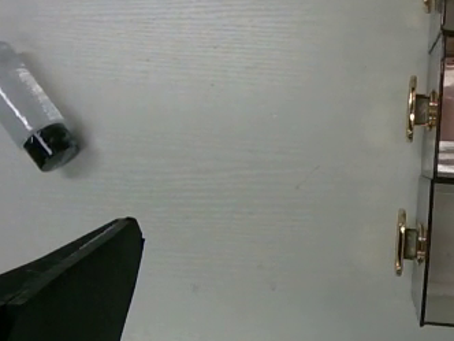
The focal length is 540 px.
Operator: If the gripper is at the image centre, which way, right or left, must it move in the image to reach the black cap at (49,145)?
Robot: left
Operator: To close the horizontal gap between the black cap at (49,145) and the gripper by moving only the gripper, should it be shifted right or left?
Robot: left
